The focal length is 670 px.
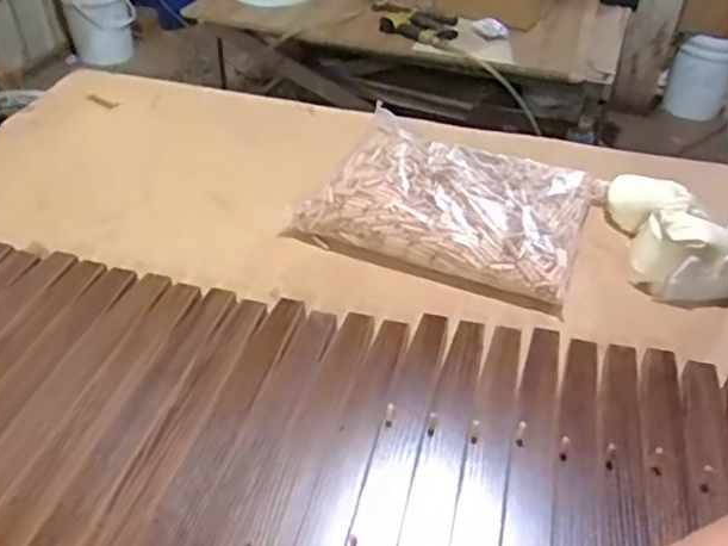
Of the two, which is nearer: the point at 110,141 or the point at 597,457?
the point at 597,457

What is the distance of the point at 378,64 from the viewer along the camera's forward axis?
2510mm

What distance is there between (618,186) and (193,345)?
1.888ft

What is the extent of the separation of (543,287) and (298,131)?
49.5cm

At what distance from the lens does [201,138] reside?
103.3cm

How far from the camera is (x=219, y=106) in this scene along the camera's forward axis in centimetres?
108.0

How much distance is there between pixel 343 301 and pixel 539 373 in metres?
0.232

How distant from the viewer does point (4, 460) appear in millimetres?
576

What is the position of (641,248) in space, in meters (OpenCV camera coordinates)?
(0.326, -0.029, 0.779)

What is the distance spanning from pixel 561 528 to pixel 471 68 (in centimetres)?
159.1

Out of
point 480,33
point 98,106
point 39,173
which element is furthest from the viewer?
point 480,33

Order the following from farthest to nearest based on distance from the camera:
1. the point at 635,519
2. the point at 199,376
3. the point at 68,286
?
the point at 68,286 → the point at 199,376 → the point at 635,519

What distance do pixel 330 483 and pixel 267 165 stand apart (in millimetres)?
543

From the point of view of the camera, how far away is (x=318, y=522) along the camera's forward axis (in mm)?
539

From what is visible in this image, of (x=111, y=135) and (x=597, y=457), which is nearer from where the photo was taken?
(x=597, y=457)

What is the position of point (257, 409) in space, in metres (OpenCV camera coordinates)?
(-0.097, 0.126, 0.627)

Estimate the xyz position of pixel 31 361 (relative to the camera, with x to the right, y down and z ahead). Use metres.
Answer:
(-0.318, 0.085, 0.663)

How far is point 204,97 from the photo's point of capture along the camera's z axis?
3.573ft

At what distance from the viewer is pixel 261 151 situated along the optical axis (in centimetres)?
101.6

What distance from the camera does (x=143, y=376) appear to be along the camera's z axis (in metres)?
0.660

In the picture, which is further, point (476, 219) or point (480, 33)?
point (480, 33)

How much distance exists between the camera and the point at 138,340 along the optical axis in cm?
70.0

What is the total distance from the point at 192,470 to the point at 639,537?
371 millimetres
